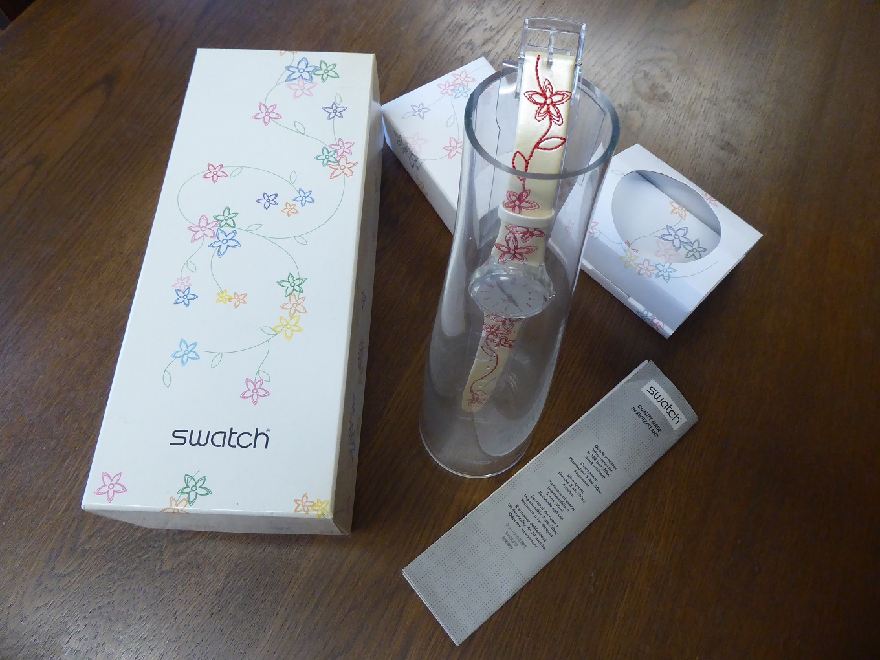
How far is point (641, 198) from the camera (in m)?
0.472
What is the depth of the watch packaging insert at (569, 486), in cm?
35.4
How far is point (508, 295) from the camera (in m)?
0.249
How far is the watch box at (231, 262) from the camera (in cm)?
37.6
